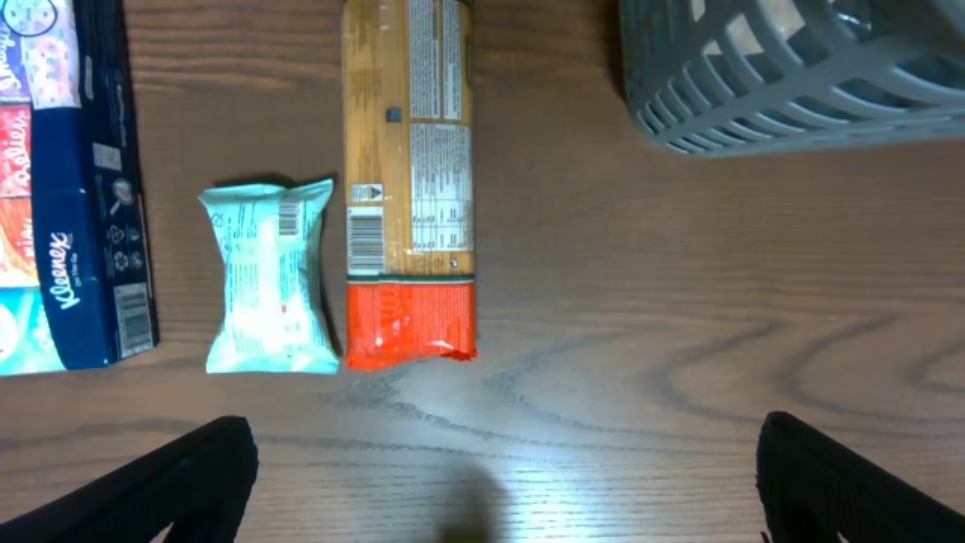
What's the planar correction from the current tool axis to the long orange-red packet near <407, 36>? 4.8 cm left; 7.0 cm up
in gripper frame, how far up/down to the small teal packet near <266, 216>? 3.2 cm down
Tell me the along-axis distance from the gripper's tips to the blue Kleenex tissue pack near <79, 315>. 17.6 cm
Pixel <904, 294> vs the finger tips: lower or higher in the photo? Higher
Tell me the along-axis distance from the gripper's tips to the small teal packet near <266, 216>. 22.0 cm
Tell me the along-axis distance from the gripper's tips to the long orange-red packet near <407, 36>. 26.1 cm
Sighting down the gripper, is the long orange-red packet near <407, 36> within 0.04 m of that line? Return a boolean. False
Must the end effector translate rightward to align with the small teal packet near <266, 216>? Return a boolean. False
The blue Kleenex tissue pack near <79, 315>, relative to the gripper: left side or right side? Left
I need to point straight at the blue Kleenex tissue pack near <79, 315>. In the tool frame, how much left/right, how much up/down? 24.2 cm left; 7.8 cm down
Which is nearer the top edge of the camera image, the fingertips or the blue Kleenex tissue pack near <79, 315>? The blue Kleenex tissue pack near <79, 315>
